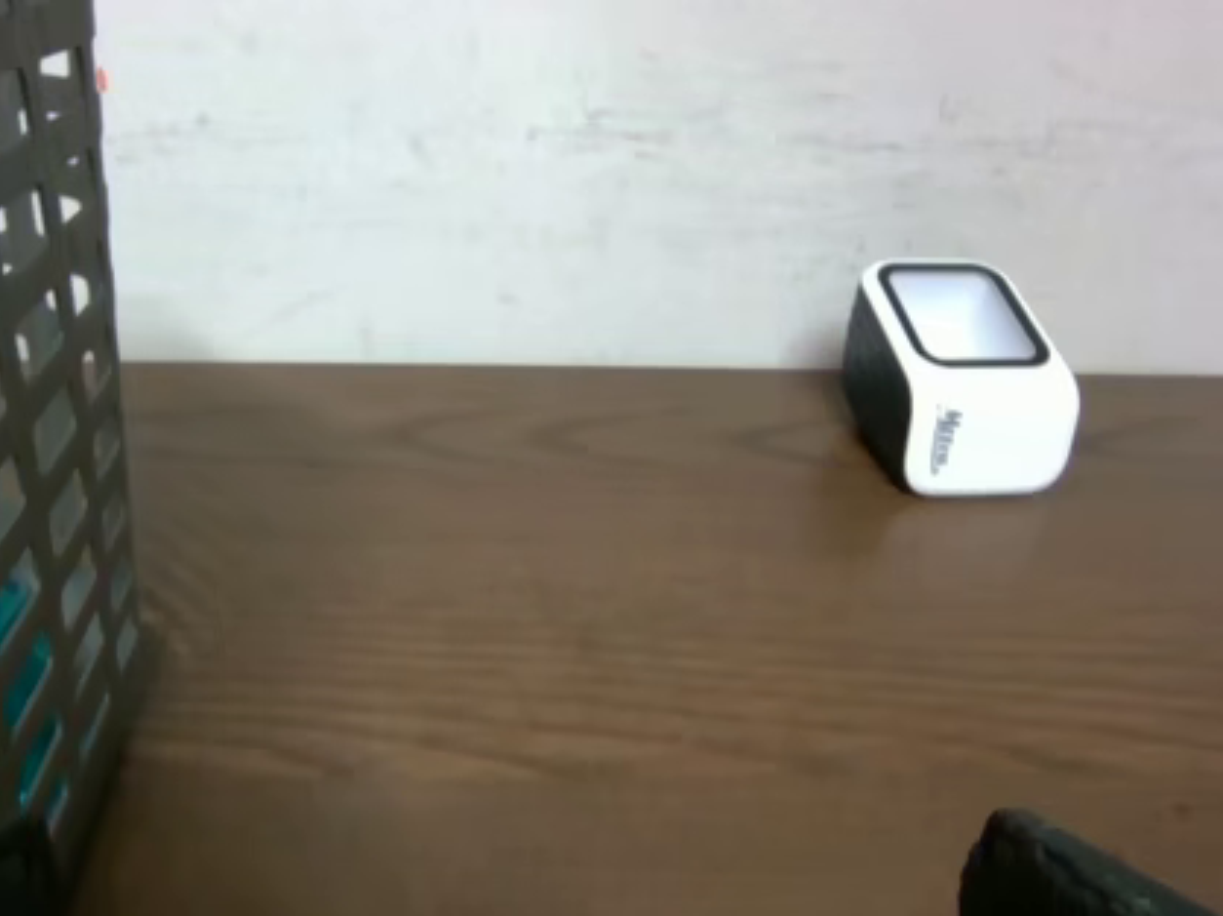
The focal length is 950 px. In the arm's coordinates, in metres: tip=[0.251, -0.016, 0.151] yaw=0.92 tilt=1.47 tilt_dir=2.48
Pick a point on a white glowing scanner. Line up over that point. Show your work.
White glowing scanner: at (958, 378)
Going straight down, the gripper lands: below the image
Error right in the image ~ 0.223 m
Error up in the image ~ 0.359 m
Image right, in the arm's axes = (cos(yaw), sin(yaw)) = (cos(0.92), sin(0.92)) = (0.606, 0.796)
Image up, in the arm's axes = (-sin(yaw), cos(yaw)) = (-0.796, 0.606)
Move = error right * image right + error up * image up = 0.223 * (0.606, 0.796) + 0.359 * (-0.796, 0.606) = (-0.151, 0.395) m
Goal = tip + move = (0.251, -0.016) + (-0.151, 0.395) = (0.100, 0.379) m
Length of the move = sqrt((-0.151)**2 + 0.395**2) = 0.423 m
Already lined up (within 0.02 m)? 0.423 >= 0.02, so no
